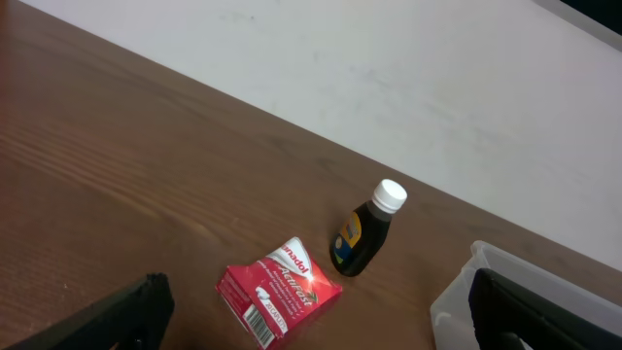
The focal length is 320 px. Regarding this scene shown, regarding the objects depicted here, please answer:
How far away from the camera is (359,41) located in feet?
1.735

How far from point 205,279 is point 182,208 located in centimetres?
8.8

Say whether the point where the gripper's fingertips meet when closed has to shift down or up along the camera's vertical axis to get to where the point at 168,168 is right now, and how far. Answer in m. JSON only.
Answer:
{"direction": "up", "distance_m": 0.042}

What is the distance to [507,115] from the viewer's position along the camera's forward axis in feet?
1.859

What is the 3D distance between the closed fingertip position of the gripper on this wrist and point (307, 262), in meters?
0.200

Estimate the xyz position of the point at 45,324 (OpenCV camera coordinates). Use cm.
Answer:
(-17.3, 9.6, 20.2)

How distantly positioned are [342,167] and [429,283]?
236 millimetres

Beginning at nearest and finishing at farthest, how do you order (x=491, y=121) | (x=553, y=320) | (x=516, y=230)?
(x=553, y=320) → (x=491, y=121) → (x=516, y=230)

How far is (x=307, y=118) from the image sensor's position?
0.603 metres

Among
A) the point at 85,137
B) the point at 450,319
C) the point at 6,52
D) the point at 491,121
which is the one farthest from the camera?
the point at 491,121

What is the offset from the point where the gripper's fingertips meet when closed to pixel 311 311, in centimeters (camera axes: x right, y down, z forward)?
(-0.1, 7.6, 16.0)

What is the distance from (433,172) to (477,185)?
9.6cm

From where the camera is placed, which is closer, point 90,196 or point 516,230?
point 90,196

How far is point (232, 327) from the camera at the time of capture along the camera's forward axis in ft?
0.826

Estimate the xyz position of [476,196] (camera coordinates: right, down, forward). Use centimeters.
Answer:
(34.1, 4.4, 65.7)

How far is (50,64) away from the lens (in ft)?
1.422

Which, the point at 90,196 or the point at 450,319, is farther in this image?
the point at 450,319

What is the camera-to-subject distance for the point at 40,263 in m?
0.228

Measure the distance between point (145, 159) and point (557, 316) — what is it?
0.389 meters

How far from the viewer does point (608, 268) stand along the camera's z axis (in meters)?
0.703

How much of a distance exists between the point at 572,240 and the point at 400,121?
19.27 inches

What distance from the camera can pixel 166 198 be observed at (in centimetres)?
33.0

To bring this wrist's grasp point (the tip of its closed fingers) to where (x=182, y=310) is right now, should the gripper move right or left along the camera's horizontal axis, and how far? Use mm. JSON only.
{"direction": "left", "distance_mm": 102}

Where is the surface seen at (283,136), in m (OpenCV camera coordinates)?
(-0.053, -0.069, 0.552)

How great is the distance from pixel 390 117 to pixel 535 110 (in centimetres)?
25.7

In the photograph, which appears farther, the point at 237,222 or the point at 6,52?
the point at 6,52

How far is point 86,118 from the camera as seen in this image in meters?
0.377
